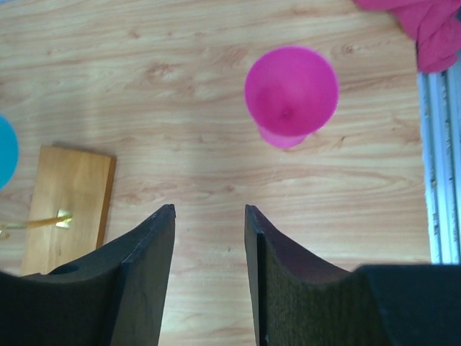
Input: The pink cloth located at column 431, row 24: still ahead of the fingertips after they advance 70 centimetres in the direction they face? Write 1 for yes and 0 for no.
Output: 0
Input: how far is the pink bowl located at column 290, row 81 in front of gripper along the direction its pointing
Output: The approach depth from the fingertips to the pink bowl located at column 290, row 81 is about 21.2 centimetres.
Input: Left or right of the gripper: the pink bowl located at column 290, row 81?
Output: Relative to the gripper, the pink bowl located at column 290, row 81 is on the right.
